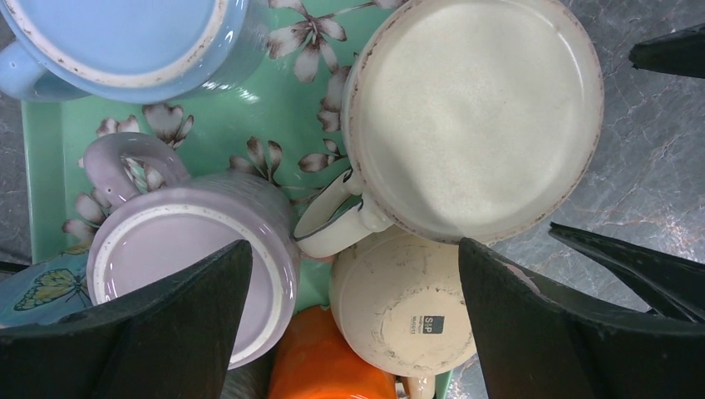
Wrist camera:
Discarding the one that sits lower in the picture, which of the handle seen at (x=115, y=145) or the light blue mug seen at (x=138, y=51) is kept?
a. the light blue mug
b. the handle
Answer: a
Calling sorted(objects, key=lambda o: o.y) on pixel coordinates with y pointing down, which is last, the cream ceramic mug seen at (x=473, y=96) or the orange mug seen at (x=319, y=371)?
a. the cream ceramic mug
b. the orange mug
Answer: b
Tap the handle on its left side, camera view. Does the handle end up closer or farther, relative to the cream ceramic mug seen at (x=473, y=96)?
a. farther
b. closer
Answer: b
Sorting the orange mug seen at (x=319, y=371) and the light blue mug seen at (x=138, y=51) by pixel row counted from the top, largest first, which ends up first in the list: the light blue mug seen at (x=138, y=51) or the orange mug seen at (x=319, y=371)?
a. the orange mug
b. the light blue mug
Answer: a
The arm must reach the handle, starting from the cream ceramic mug seen at (x=473, y=96); which direction across the image is that, left or right?
a. left
b. right
Answer: a
If a reach ended at the orange mug seen at (x=319, y=371) instead of the light blue mug seen at (x=138, y=51), which way must the arm go to fix it, left or right?
a. right
b. left
Answer: b
